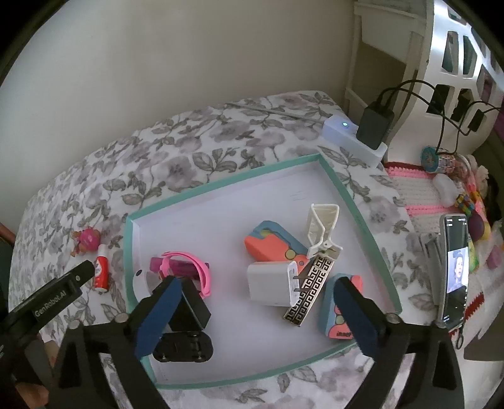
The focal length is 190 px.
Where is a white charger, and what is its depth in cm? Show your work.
Location: (273, 282)
Edges: (248, 285), (298, 283)
Size in the image = √((298 − 248)² + (285 − 283)²) = 50 px
Actual size ≈ 4.6 cm
Distance = focal length × actual size / size in the image = 190 × 4.6 / 50 = 17.5 cm
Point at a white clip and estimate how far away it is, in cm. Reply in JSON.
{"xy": [323, 216], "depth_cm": 18.5}
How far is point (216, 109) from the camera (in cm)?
37.0
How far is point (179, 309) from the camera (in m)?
0.159
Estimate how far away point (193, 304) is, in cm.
16.3
